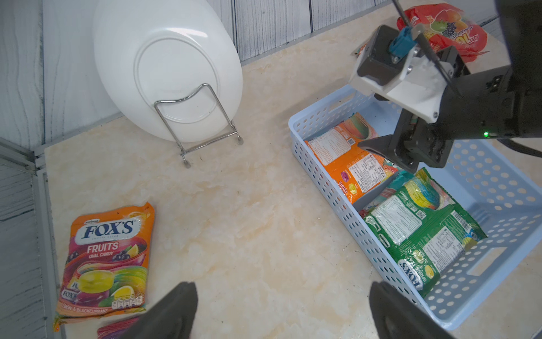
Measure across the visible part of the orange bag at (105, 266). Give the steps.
Real size ≈ 12.3 cm
Edges: (66, 263), (147, 271)
Size in pixels = √((147 − 66)² + (271 − 263)²) = 81 px
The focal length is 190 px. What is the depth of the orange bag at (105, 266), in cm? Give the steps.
Distance = focal length × real size ÷ size in pixels = 190 × 12.3 ÷ 81 = 28.9 cm
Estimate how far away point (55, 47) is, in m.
0.31
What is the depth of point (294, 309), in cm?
29.2
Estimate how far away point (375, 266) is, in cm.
30.3
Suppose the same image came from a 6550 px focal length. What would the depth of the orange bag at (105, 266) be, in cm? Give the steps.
Distance = focal length × real size ÷ size in pixels = 6550 × 12.3 ÷ 81 = 994.6 cm
